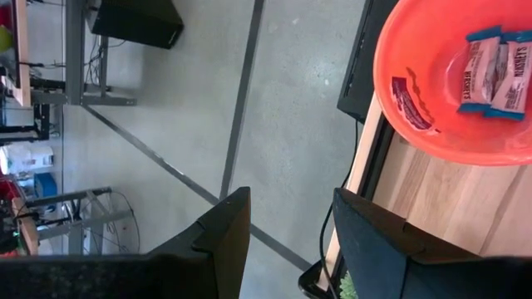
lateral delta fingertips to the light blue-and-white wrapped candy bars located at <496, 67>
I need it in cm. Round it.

23 cm to the right

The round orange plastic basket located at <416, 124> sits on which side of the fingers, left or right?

right

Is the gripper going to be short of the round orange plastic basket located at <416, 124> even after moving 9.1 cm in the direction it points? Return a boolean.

true

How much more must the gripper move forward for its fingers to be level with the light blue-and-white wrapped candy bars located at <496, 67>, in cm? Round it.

about 20 cm

